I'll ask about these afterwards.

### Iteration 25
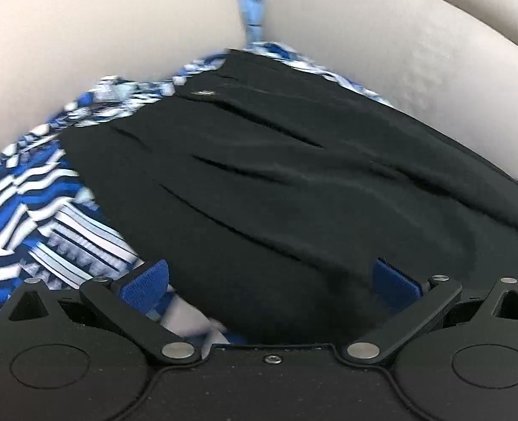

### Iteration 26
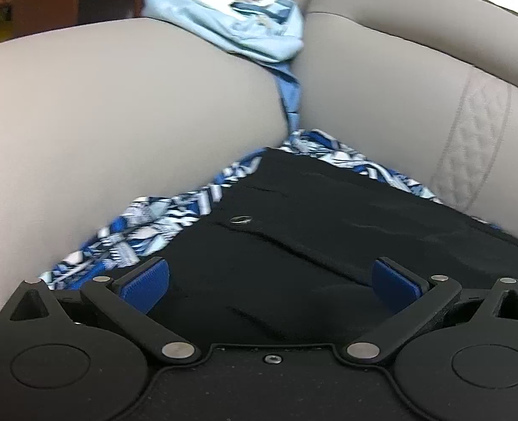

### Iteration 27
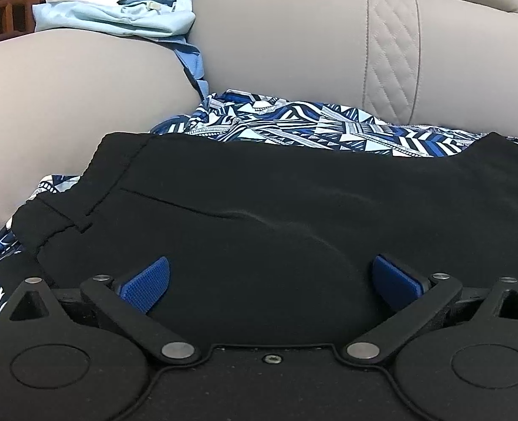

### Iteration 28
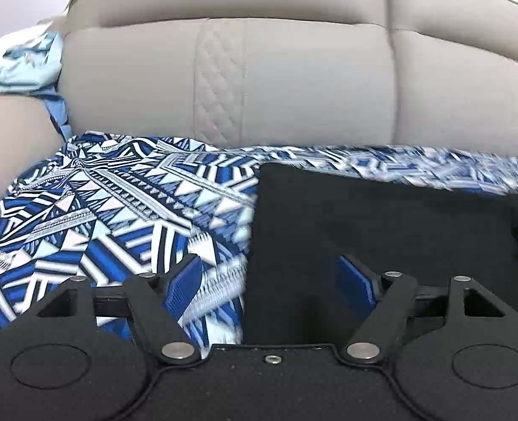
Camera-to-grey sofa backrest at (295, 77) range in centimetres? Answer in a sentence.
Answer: Seen from the camera, the grey sofa backrest at (295, 77) lies at a depth of 49.2 centimetres.
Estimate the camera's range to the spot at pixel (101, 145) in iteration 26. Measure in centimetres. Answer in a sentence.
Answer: The camera sees the spot at pixel (101, 145) in iteration 26 at a depth of 26.9 centimetres.
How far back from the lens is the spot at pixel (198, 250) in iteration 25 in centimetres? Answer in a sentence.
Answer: The spot at pixel (198, 250) in iteration 25 is at a depth of 18.1 centimetres.
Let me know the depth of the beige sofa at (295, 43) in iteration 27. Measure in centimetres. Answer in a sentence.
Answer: Relative to the camera, the beige sofa at (295, 43) in iteration 27 sits at a depth of 43.1 centimetres.
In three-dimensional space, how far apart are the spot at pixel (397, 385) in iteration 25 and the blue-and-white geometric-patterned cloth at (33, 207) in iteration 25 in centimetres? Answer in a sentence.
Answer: The 3D distance between the spot at pixel (397, 385) in iteration 25 and the blue-and-white geometric-patterned cloth at (33, 207) in iteration 25 comes to 23.0 centimetres.
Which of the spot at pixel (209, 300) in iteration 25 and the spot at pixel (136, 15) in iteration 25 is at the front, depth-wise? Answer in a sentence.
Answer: When the spot at pixel (209, 300) in iteration 25 and the spot at pixel (136, 15) in iteration 25 are compared by distance to the camera, the closer is the spot at pixel (209, 300) in iteration 25.
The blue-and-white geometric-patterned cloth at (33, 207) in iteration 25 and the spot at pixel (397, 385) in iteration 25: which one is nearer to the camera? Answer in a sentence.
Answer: Of the blue-and-white geometric-patterned cloth at (33, 207) in iteration 25 and the spot at pixel (397, 385) in iteration 25, the one in front from the camera's view is the spot at pixel (397, 385) in iteration 25.
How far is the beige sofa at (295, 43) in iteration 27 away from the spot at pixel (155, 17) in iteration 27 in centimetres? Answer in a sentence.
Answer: The distance from the beige sofa at (295, 43) in iteration 27 to the spot at pixel (155, 17) in iteration 27 is 23.0 centimetres.
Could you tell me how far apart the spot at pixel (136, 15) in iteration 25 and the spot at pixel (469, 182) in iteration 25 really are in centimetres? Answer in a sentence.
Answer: The straight-line distance between the spot at pixel (136, 15) in iteration 25 and the spot at pixel (469, 182) in iteration 25 is 40.7 centimetres.
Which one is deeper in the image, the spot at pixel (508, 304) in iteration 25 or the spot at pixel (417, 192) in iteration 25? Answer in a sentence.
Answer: Depth comparison of the spot at pixel (417, 192) in iteration 25 and the spot at pixel (508, 304) in iteration 25: the farther is the spot at pixel (417, 192) in iteration 25.
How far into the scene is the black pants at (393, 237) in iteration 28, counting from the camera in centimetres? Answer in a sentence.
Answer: The distance between the lens and the black pants at (393, 237) in iteration 28 is 25.0 centimetres.
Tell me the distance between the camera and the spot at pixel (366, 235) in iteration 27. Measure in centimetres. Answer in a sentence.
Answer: Seen from the camera, the spot at pixel (366, 235) in iteration 27 lies at a depth of 16.0 centimetres.
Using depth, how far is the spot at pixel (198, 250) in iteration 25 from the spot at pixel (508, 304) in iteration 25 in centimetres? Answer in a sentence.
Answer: The distance separating the spot at pixel (198, 250) in iteration 25 and the spot at pixel (508, 304) in iteration 25 is roughly 15.6 centimetres.
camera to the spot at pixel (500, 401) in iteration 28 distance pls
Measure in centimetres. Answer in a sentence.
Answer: From where the picture was taken, the spot at pixel (500, 401) in iteration 28 is about 3.7 centimetres away.
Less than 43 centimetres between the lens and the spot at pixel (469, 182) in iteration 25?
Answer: yes
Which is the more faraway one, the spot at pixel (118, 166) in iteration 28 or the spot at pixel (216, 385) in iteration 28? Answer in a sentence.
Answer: As for the spot at pixel (118, 166) in iteration 28 and the spot at pixel (216, 385) in iteration 28, the farther away is the spot at pixel (118, 166) in iteration 28.
